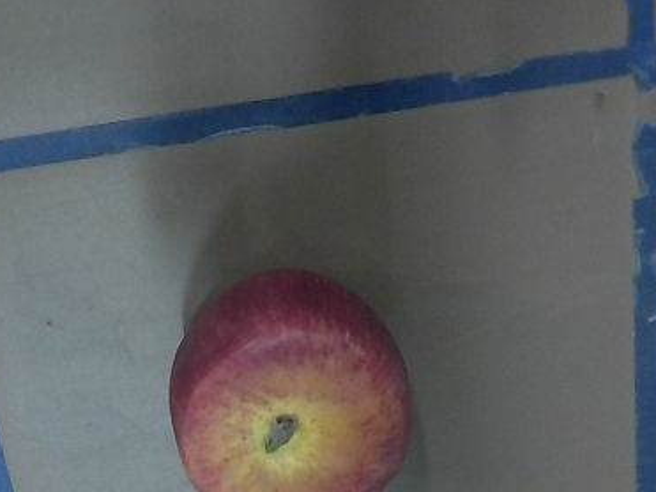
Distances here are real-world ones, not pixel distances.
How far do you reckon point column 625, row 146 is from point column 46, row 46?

Around 18.8 cm, point to point.

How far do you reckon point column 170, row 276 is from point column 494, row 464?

Around 13.9 cm, point to point.

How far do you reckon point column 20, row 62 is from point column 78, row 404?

Around 11.6 cm, point to point.

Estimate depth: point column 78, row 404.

Roughly 28.0 cm.

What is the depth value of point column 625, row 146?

Roughly 28.1 cm.

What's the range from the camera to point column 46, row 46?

About 24.9 cm from the camera.

